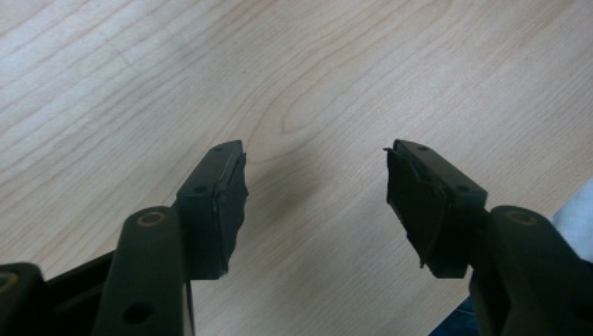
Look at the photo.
Question: Could you estimate how far the spot at pixel (x=274, y=226) is from the camera? Report lengths in centimetres. Answer in JSON.
Answer: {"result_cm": 14.3}

Question: The spot at pixel (x=424, y=34) — depth? Report lengths in centimetres. Answer in JSON.
Answer: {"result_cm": 14.8}

Question: the camera and the spot at pixel (x=477, y=111) less than 34 cm apart? Answer in JSON.
Answer: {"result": true}

Question: depth from camera for the spot at pixel (x=175, y=98)
Report lengths in centimetres. Answer in JSON.
Answer: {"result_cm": 13.2}

Question: What is the depth value of the spot at pixel (x=239, y=17)? Report lengths in centimetres. Answer in JSON.
Answer: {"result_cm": 13.4}

Question: Range to the spot at pixel (x=281, y=153)? Report lengths in centimetres. Answer in JSON.
Answer: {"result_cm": 14.1}

Question: What's the depth to the spot at pixel (x=355, y=168)? Report lengths in centimetres. Answer in JSON.
Answer: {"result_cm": 14.7}

